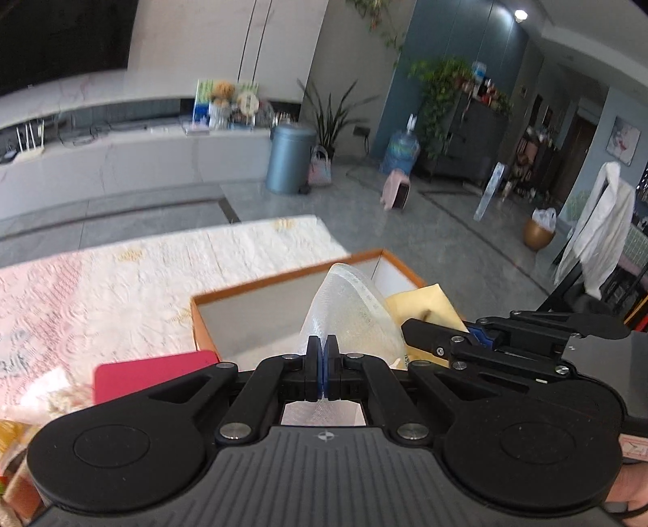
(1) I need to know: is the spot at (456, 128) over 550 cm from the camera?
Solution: No
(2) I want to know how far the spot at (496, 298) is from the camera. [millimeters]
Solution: About 1387 mm
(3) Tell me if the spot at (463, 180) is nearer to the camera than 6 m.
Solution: Yes
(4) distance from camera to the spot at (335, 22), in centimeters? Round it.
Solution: About 150 cm
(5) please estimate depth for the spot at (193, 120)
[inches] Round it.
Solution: About 59 in
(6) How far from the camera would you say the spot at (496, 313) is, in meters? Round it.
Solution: About 1.28 m
